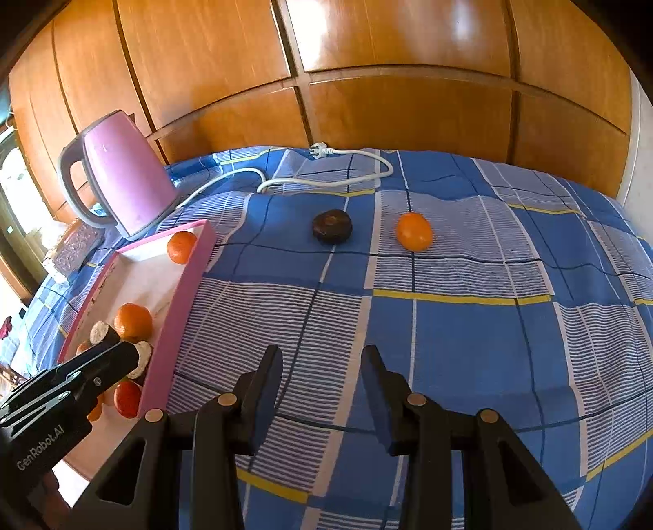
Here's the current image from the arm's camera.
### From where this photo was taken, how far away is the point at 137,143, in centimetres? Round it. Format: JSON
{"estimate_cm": 30}

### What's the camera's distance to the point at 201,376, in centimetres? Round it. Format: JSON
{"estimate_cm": 17}

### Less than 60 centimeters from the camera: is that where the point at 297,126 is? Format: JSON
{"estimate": true}

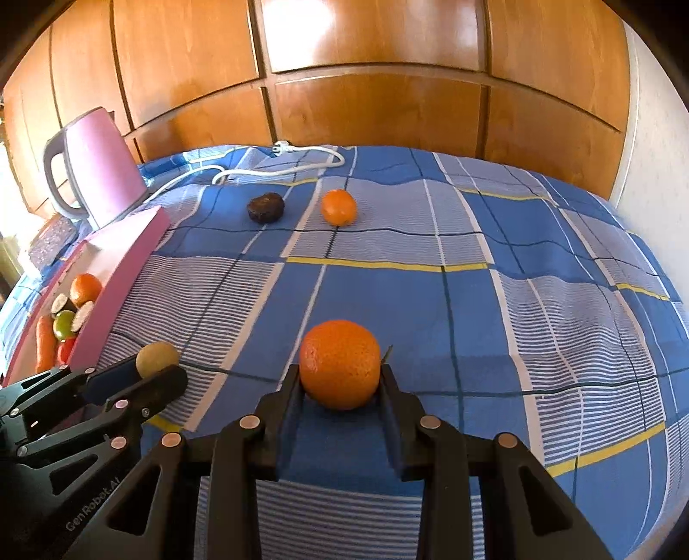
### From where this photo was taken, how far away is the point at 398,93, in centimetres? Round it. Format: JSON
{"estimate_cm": 34}

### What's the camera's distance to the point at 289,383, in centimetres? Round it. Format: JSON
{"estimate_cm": 10}

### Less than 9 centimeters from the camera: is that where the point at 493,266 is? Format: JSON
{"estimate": false}

